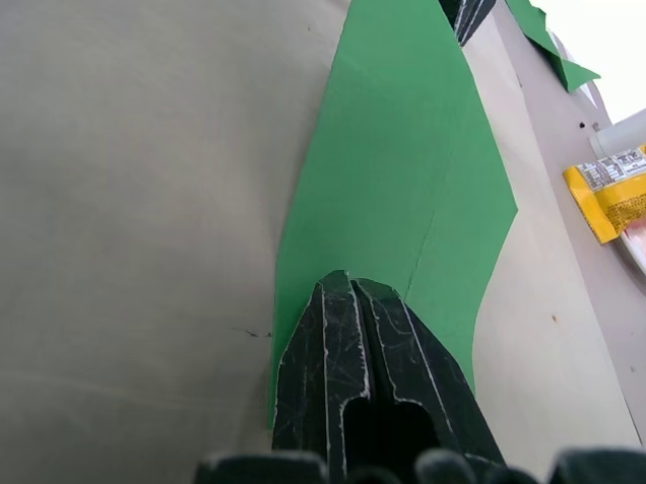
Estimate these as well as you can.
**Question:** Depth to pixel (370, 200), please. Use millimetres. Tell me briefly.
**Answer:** The camera is separated from pixel (370, 200) by 116 mm.

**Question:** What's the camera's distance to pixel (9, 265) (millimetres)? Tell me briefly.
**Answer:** The distance from the camera to pixel (9, 265) is 61 mm.

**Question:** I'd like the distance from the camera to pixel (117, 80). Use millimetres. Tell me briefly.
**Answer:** In camera coordinates, pixel (117, 80) has a depth of 86 mm.

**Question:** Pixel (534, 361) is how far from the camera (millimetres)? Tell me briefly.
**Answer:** Pixel (534, 361) sits 159 mm from the camera.

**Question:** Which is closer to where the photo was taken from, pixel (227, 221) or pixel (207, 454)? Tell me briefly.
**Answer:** Comparing pixel (227, 221) and pixel (207, 454), the smaller distance from the camera belongs to pixel (207, 454).

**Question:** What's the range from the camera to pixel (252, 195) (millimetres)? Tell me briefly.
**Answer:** The distance between the lens and pixel (252, 195) is 97 mm.

